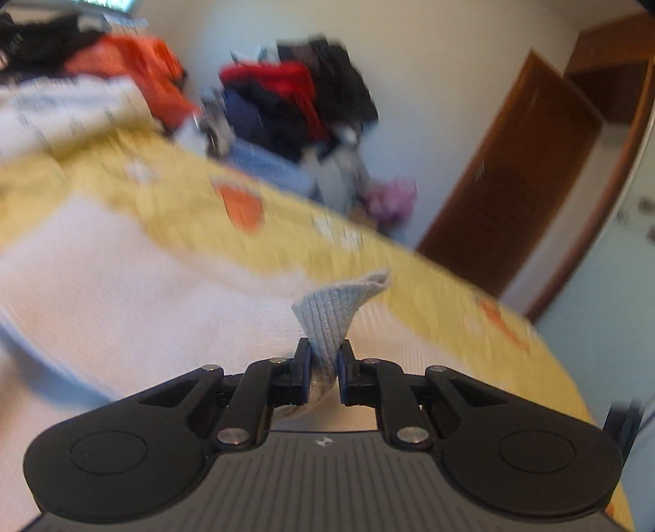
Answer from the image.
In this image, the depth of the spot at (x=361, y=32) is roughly 166 cm.
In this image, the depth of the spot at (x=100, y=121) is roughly 33 cm.
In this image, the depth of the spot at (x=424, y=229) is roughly 225 cm.
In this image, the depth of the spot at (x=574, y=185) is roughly 184 cm.
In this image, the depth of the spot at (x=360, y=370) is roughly 10 cm.
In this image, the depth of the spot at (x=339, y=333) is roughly 13 cm.
